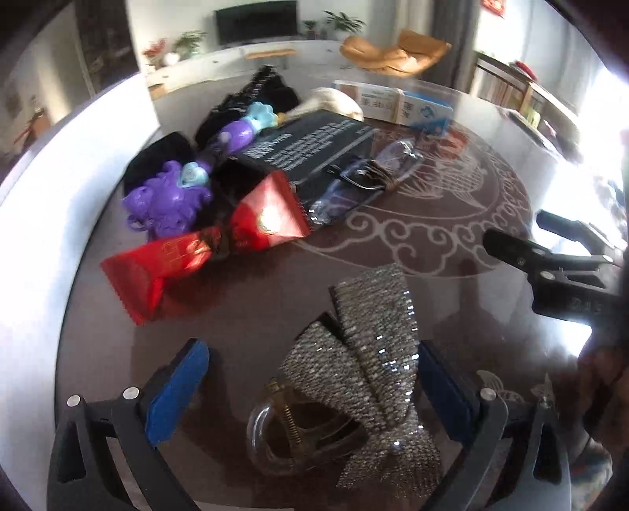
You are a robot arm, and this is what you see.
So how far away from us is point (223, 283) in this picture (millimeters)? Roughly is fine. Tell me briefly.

I'd say 143mm.

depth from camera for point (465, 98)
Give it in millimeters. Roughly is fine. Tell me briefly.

397mm.

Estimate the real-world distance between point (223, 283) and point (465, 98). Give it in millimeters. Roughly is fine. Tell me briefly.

I'd say 685mm.

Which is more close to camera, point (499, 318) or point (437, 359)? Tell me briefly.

Point (437, 359) is nearer.

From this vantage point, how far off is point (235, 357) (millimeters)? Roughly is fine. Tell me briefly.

Somewhere near 121mm.

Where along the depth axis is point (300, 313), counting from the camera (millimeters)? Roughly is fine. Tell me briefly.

134mm.

